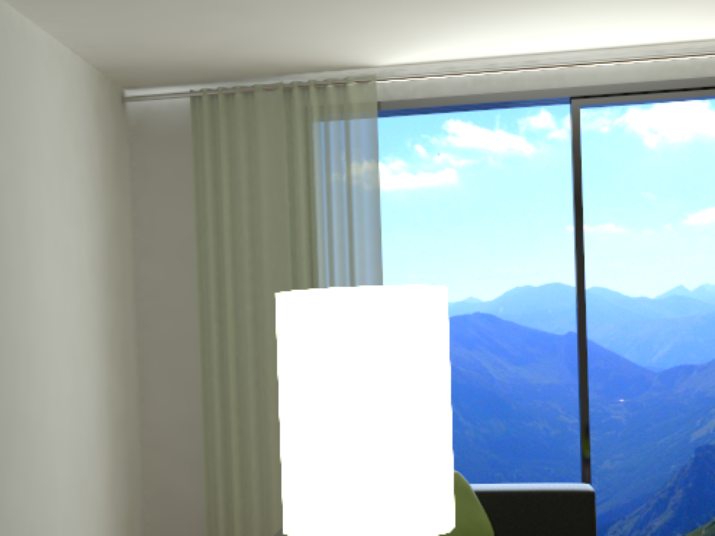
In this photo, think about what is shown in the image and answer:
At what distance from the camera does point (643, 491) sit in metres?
12.9

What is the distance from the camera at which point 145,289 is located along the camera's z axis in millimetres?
7168

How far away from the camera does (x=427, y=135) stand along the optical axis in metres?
13.2

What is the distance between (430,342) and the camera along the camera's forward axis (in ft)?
6.73

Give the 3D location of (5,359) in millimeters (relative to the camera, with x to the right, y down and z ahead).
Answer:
(-1412, 364, 5043)

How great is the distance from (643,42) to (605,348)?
6.62m

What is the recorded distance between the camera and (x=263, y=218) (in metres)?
6.98

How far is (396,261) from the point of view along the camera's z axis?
13.2 m

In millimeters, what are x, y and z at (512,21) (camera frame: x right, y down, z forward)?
(702, -1131, 6178)

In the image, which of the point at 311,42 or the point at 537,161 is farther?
the point at 537,161

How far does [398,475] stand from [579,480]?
37.2 ft

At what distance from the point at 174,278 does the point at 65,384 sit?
1459mm

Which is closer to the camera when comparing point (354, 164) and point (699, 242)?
point (354, 164)

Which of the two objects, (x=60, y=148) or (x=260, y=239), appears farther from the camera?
(x=260, y=239)

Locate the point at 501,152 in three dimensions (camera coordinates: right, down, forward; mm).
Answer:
(1412, -1135, 13244)

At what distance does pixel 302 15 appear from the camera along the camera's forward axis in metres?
5.83

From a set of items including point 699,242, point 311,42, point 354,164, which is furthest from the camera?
point 699,242

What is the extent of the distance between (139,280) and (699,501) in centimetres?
756

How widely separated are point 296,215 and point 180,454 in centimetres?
148

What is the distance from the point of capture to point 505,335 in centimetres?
1313

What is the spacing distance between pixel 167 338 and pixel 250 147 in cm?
115

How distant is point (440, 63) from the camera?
6976 mm

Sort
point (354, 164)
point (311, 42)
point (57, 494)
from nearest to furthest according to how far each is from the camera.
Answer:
point (57, 494) → point (311, 42) → point (354, 164)
